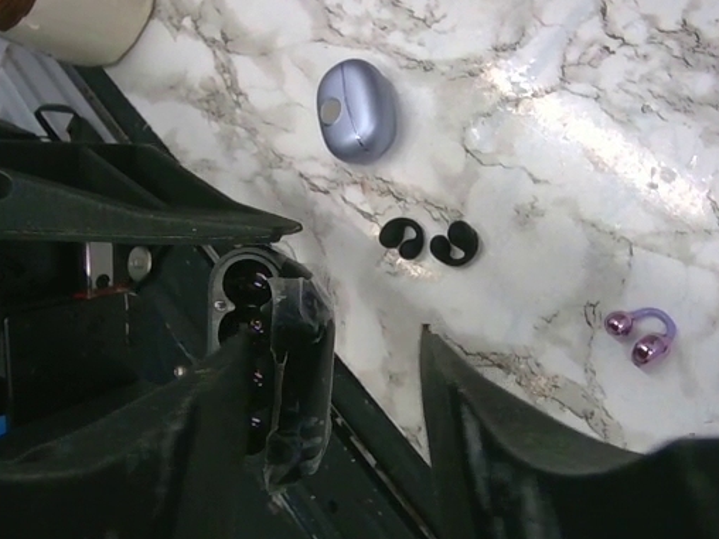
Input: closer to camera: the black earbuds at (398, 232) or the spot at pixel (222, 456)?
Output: spot at pixel (222, 456)
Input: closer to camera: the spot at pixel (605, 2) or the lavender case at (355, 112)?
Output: spot at pixel (605, 2)
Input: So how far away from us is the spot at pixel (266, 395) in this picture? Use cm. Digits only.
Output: 14.3
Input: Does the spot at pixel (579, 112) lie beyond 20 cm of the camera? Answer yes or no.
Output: Yes
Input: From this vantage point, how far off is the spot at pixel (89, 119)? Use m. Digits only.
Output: 0.532
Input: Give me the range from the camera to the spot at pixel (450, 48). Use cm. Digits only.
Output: 32.5
